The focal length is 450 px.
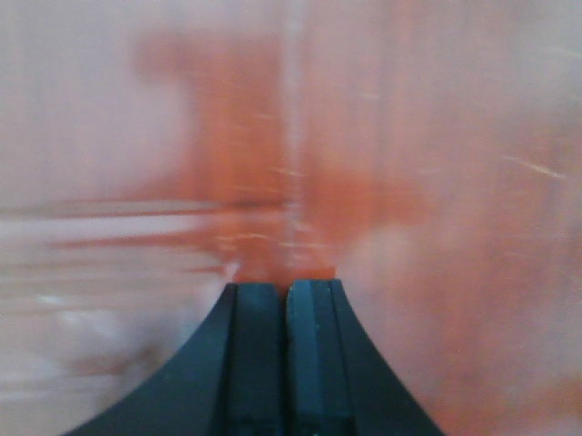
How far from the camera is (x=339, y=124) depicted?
0.12m

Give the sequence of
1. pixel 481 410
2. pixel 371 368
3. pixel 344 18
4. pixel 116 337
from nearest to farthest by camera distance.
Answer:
1. pixel 371 368
2. pixel 344 18
3. pixel 116 337
4. pixel 481 410

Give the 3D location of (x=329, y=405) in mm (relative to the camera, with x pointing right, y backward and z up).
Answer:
(8, -71, -32)

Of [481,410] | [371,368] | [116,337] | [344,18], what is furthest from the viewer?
[481,410]

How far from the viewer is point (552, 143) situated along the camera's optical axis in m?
0.13

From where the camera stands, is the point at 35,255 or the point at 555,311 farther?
the point at 555,311

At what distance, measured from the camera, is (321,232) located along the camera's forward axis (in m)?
0.13

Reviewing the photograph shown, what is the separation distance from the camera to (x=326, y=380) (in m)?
0.08

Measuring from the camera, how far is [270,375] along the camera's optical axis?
0.268 feet

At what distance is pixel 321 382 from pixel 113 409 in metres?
0.03

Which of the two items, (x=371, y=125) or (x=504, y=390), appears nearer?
(x=371, y=125)

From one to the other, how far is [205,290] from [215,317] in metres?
0.04

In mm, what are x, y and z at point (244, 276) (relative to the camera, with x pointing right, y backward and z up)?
(-11, -132, -23)

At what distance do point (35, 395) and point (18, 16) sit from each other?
0.357ft

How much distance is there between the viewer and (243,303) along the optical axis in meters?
0.10

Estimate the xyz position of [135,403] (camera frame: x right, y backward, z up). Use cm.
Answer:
(-2.1, -6.6, -3.0)

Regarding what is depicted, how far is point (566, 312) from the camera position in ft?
0.48

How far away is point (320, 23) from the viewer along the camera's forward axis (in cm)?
11.4

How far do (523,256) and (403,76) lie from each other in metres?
0.07

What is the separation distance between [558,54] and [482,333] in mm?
87

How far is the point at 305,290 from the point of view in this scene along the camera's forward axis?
0.346 feet

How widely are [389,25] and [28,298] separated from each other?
0.12m

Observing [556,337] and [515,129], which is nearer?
[515,129]
